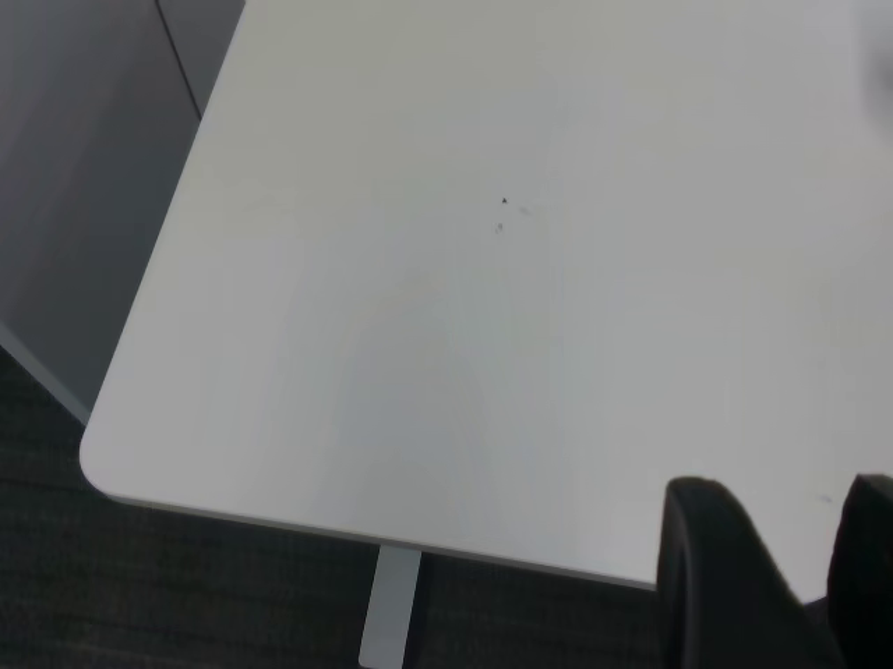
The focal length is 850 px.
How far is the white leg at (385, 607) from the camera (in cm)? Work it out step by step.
True size ≈ 5.5 cm
Endpoints: (369, 605), (410, 612)
Size in pixels = √((410 − 369)² + (612 − 605)²) = 42 px
Depth = focal length × true size / size in pixels = 850 × 5.5 / 42 = 111.3 cm
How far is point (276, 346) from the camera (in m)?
0.532
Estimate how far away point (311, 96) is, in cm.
62.2
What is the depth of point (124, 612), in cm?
115.5
